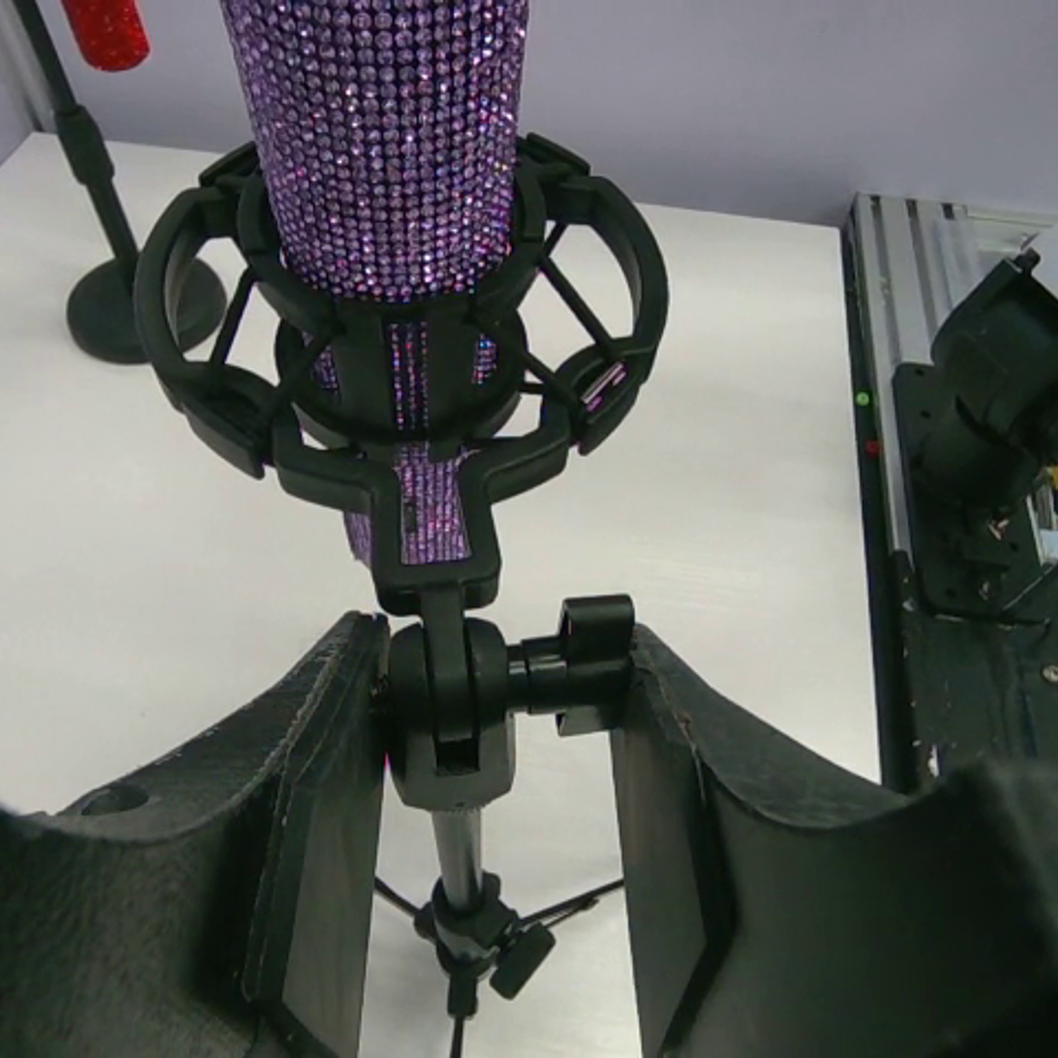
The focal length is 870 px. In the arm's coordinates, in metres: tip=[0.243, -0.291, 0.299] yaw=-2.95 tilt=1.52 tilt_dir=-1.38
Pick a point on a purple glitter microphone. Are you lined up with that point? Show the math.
Purple glitter microphone: at (380, 100)
Where the gripper would land if it went straight down: (498, 639)
Gap right in the picture ≈ -0.013 m
Gap up in the picture ≈ 0.037 m
Picture right, in the arm's axes = (cos(yaw), sin(yaw)) = (cos(-2.95), sin(-2.95)) = (-0.982, -0.190)
Picture up, in the arm's axes = (-sin(yaw), cos(yaw)) = (0.190, -0.982)
Move = gap right × picture right + gap up × picture up = -0.013 × (-0.982, -0.190) + 0.037 × (0.190, -0.982) = (0.020, -0.034) m
New position = tip + move = (0.243, -0.291) + (0.020, -0.034) = (0.263, -0.325) m
Length of the move = √(0.020² + (-0.034)²) = 0.039 m
Lined up (within 0.02 m)? 0.039 ≥ 0.02, so no
